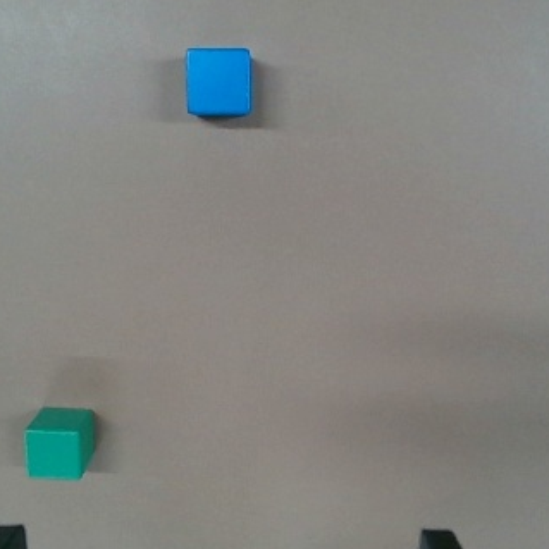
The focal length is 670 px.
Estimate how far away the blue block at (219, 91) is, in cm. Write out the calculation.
Physical size ≈ 5.1 cm
Opposite edges: (219, 49), (219, 116)
Size in the image = 116 − 49 = 67 px
Depth = focal length × physical size ÷ size in the image = 670 × 5.1 ÷ 67 = 51.0 cm
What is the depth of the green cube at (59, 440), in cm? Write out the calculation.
Physical size ≈ 6.3 cm
Opposite edges: (59, 408), (59, 477)
Size in the image = 477 − 408 = 69 px
Depth = focal length × physical size ÷ size in the image = 670 × 6.3 ÷ 69 = 61.2 cm
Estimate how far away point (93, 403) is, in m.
0.64
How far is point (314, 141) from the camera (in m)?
0.58
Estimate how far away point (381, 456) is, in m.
0.66
